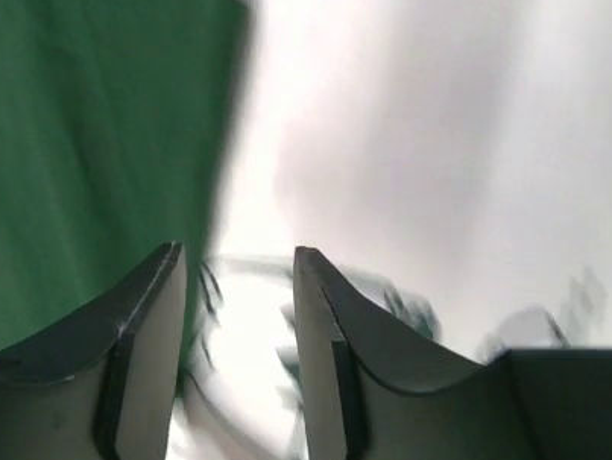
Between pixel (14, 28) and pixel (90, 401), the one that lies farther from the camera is pixel (14, 28).
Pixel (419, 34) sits 16.6 centimetres from the camera.
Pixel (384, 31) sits 17.0 centimetres from the camera.
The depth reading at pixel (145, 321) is 9.2 centimetres.
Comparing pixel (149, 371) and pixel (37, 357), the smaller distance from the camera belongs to pixel (37, 357).
